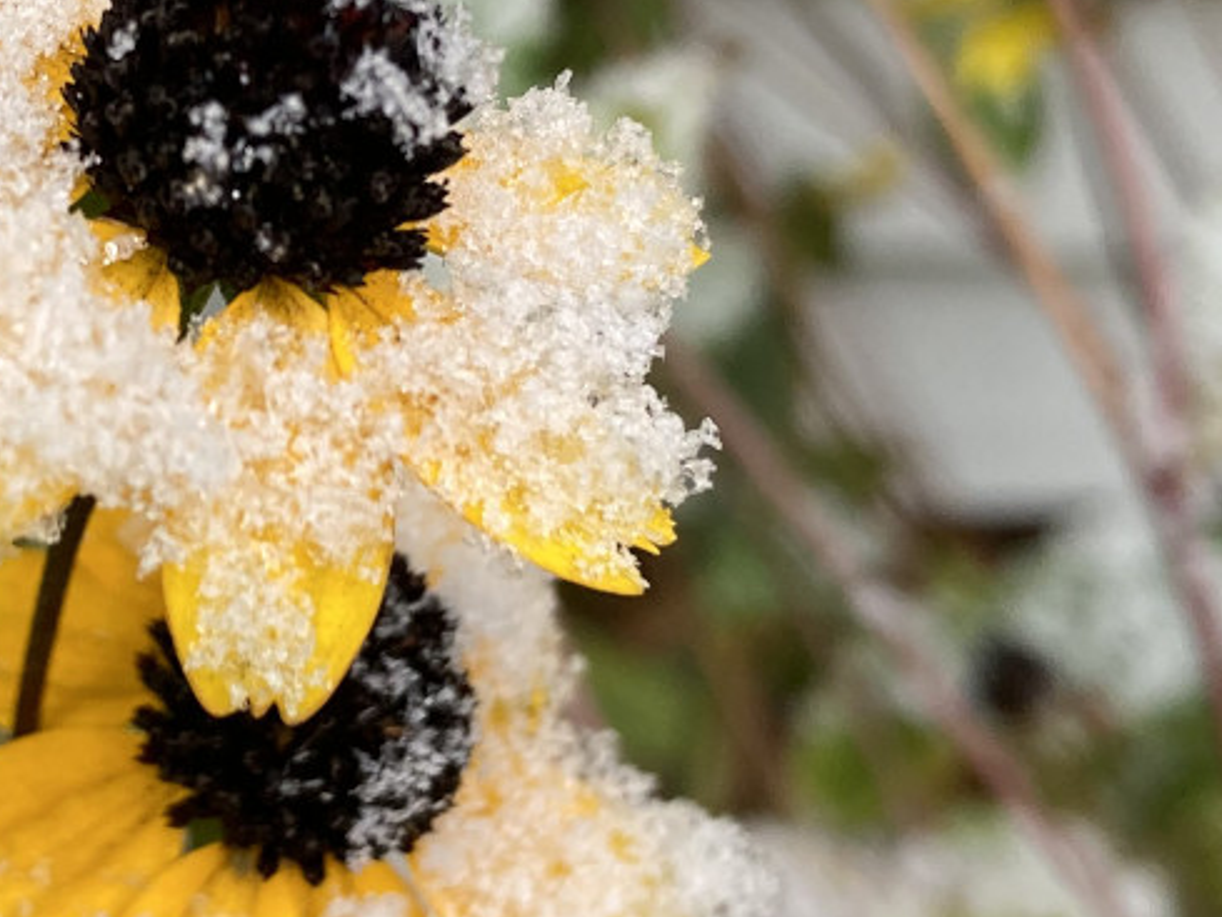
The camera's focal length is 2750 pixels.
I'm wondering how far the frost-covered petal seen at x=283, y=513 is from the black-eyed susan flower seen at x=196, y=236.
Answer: The distance is about 11 mm.
